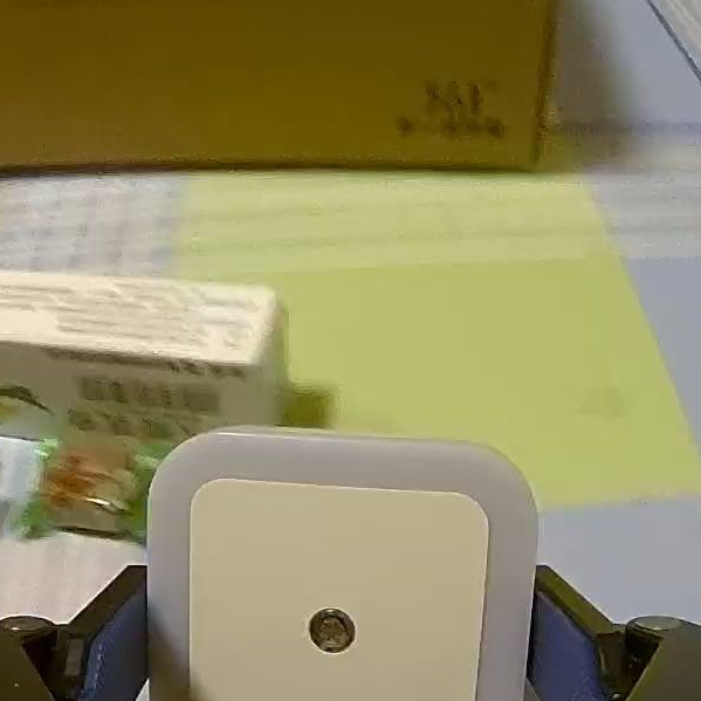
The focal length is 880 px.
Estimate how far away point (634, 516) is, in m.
0.209
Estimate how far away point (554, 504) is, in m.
0.213
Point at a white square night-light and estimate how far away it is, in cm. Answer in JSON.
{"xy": [342, 590], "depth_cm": 12.2}
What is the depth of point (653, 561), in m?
0.200
